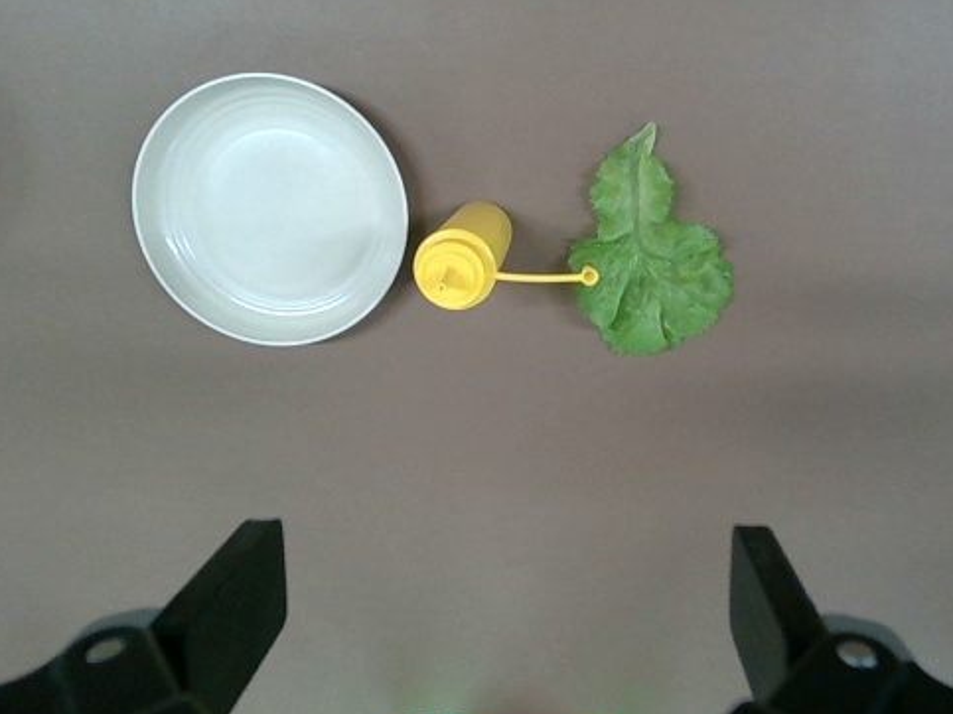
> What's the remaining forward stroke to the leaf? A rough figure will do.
41 cm
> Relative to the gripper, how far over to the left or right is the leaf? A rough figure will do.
Right by 9 cm
